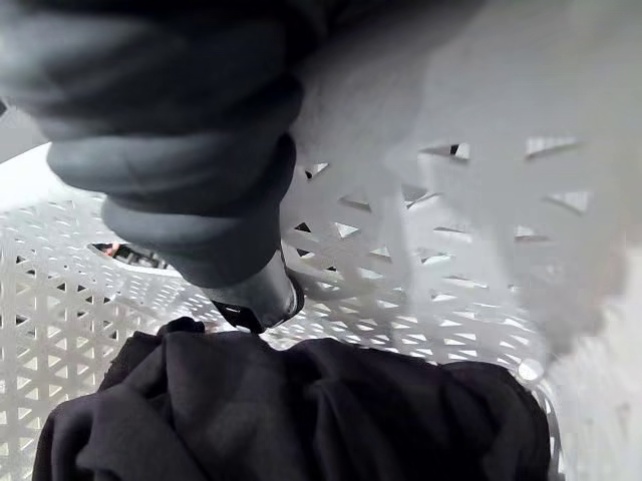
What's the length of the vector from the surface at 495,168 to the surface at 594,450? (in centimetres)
That's roughly 10.3 cm.

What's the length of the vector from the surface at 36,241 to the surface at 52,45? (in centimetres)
That's roughly 19.7 cm.

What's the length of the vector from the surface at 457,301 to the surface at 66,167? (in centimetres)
That's roughly 11.6 cm.

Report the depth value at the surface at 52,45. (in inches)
I'd say 1.4 in.

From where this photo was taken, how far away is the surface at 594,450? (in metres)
The camera is 0.095 m from the surface at 594,450.

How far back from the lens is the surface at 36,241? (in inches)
The depth is 7.1 in.

